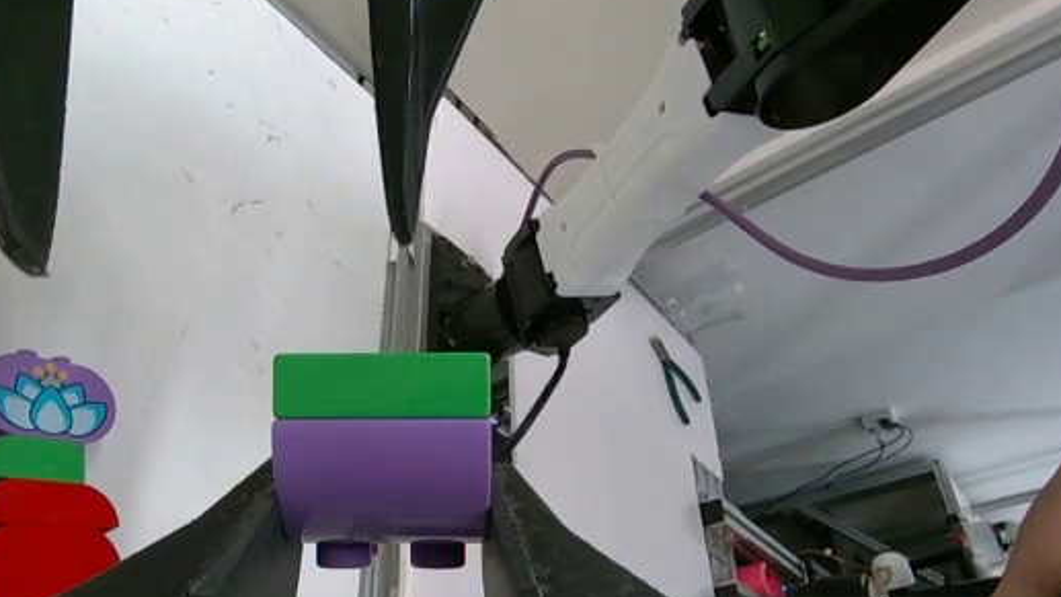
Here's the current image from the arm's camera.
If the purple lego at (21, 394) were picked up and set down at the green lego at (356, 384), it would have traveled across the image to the right.
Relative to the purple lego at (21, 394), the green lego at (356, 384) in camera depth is closer.
